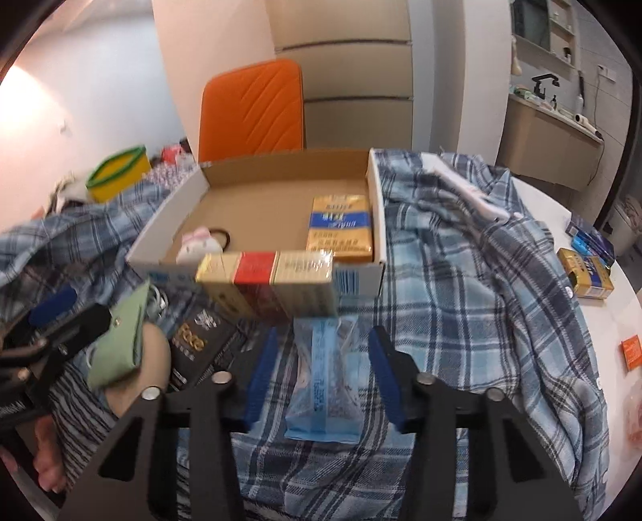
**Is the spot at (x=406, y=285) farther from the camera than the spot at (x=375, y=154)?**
No

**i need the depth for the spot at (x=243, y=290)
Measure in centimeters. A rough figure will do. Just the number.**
15

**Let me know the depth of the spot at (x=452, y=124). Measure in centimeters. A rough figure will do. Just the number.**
94

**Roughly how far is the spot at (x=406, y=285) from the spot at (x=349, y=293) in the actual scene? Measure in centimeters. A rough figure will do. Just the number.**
5

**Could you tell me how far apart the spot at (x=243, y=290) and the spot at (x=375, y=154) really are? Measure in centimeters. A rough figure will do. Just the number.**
31

